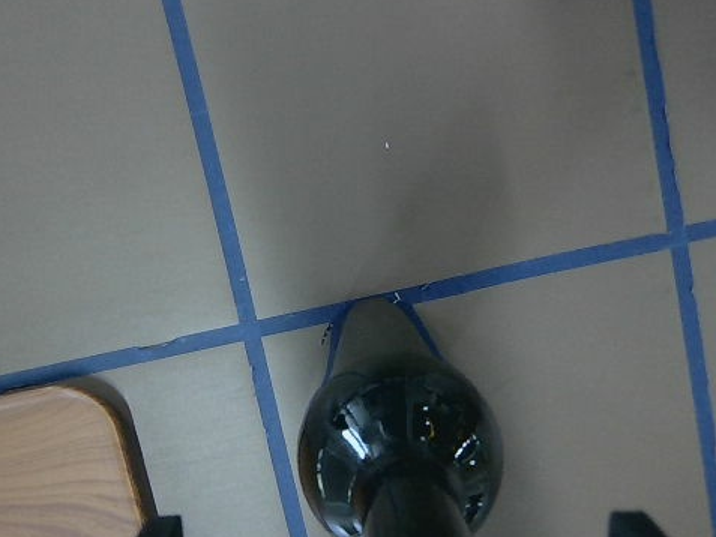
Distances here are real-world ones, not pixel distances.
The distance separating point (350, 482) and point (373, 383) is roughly 0.034m.
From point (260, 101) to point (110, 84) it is 0.081m.
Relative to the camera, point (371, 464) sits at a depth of 0.218m.
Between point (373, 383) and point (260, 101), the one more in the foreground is point (373, 383).
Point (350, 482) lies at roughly 0.222m from the camera.
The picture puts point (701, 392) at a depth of 0.397m.
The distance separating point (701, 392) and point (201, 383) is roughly 0.283m.
